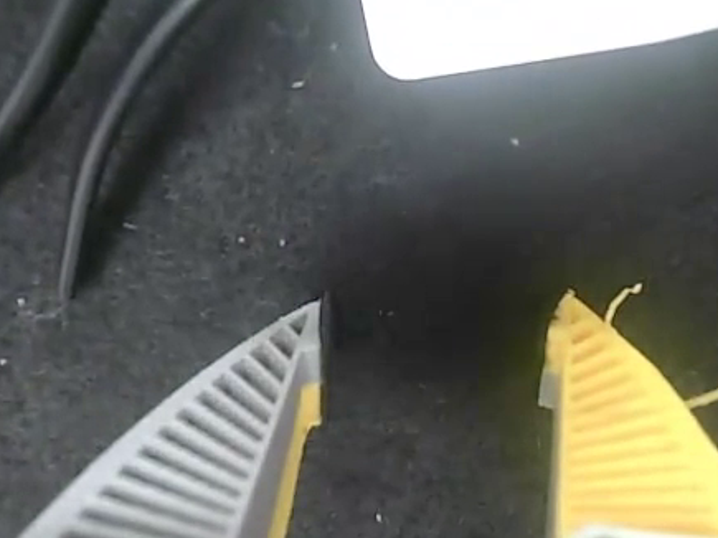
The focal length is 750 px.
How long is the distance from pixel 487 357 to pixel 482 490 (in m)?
0.029

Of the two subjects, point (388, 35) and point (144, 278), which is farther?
point (144, 278)

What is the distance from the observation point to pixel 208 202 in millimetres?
115

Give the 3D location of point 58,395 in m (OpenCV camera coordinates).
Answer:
(-0.050, 0.021, 0.132)

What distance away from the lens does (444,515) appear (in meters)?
0.143

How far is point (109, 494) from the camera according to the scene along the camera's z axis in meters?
0.088

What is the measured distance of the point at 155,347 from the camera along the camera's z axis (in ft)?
0.417

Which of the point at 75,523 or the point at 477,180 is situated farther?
the point at 477,180

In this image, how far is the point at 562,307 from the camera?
11.8cm

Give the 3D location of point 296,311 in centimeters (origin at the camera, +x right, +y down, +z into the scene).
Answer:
(-1.0, 0.6, 11.8)

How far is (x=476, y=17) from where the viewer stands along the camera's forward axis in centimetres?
8.0

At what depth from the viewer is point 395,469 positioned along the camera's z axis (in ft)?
0.453

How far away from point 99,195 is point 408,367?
56 millimetres

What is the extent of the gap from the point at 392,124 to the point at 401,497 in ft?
0.233

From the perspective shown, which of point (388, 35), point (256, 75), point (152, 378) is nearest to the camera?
point (388, 35)

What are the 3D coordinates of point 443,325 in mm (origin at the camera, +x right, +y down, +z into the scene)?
(14, 9, 124)

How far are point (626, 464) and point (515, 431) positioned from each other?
4.8cm

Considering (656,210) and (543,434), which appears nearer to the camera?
(656,210)

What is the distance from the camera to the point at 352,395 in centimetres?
13.1

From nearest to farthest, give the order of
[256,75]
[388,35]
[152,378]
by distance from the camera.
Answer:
[388,35]
[256,75]
[152,378]

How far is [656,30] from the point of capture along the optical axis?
7.8 cm
